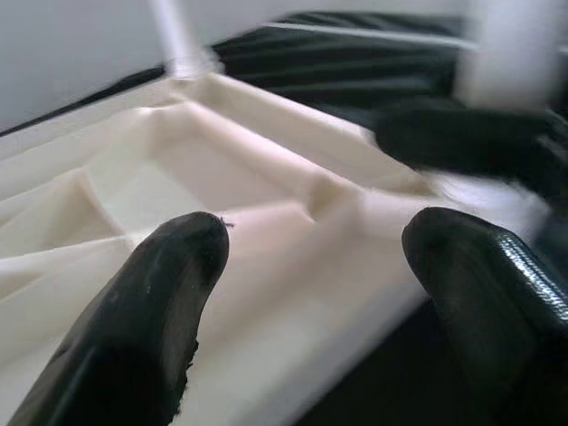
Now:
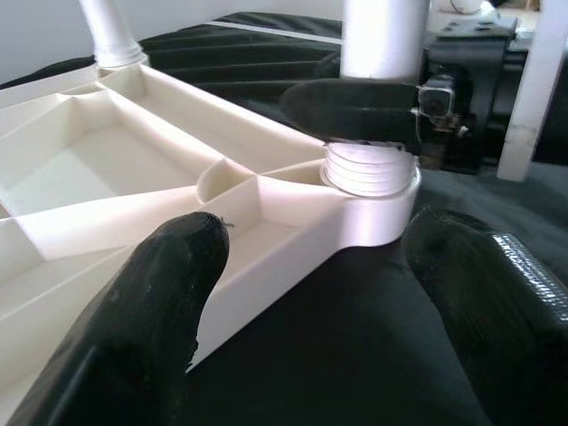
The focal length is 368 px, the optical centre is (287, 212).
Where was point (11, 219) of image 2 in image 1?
[120, 238]
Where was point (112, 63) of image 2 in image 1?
[190, 73]
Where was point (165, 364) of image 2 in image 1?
on the gripper
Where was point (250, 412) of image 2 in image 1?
out of view
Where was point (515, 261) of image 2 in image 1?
on the gripper
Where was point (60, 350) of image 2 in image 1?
on the gripper
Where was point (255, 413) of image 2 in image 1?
out of view
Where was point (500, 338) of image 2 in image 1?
on the gripper
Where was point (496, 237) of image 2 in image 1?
on the gripper
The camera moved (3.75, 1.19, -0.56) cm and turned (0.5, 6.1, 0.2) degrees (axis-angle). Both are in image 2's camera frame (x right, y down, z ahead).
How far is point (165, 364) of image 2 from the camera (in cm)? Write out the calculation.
Match in image 1: it moves with the camera, so can't triangulate
Depth by eye ≈ 6.2 cm
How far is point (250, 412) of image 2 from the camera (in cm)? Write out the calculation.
Match in image 1: out of view, so can't triangulate
Depth by eye ≈ 14.8 cm
